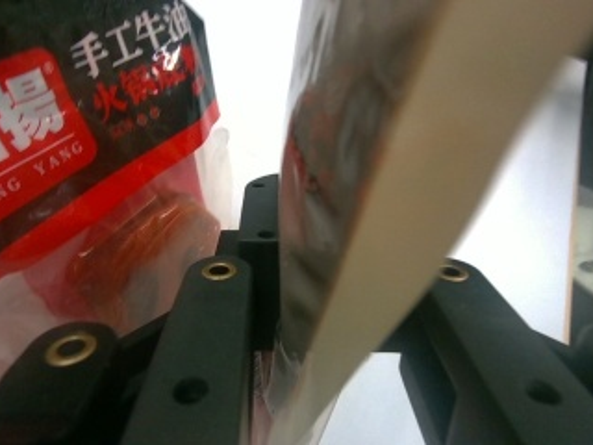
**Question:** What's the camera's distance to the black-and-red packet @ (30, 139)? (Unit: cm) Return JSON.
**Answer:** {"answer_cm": 9.9}

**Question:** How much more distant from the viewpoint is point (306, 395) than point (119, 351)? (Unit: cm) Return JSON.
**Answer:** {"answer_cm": 2.1}

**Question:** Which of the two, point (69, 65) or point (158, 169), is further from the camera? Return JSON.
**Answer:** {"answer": "point (158, 169)"}

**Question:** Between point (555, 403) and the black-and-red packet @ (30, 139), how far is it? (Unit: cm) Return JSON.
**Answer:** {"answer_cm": 11.9}

